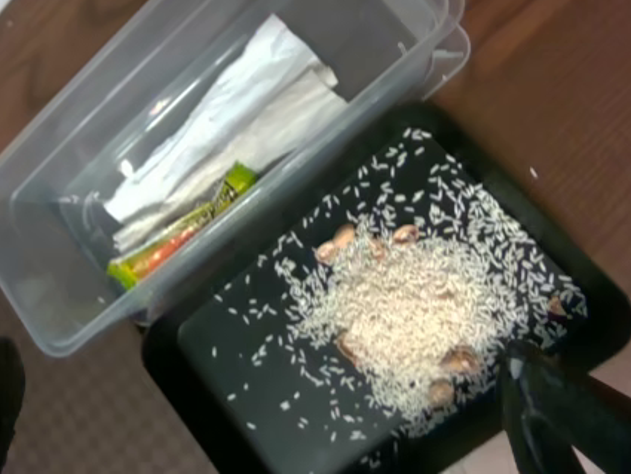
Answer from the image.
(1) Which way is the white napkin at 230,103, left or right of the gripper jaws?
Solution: Left.
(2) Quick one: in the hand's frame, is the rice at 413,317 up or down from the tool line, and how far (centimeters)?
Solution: Down: 13.5 centimeters.
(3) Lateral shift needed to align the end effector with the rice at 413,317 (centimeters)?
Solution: Right: 10.7 centimeters.
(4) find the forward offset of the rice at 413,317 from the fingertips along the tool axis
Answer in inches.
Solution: 7.7 inches.
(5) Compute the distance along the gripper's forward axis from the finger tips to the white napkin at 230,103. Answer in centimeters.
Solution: 28.6 centimeters.
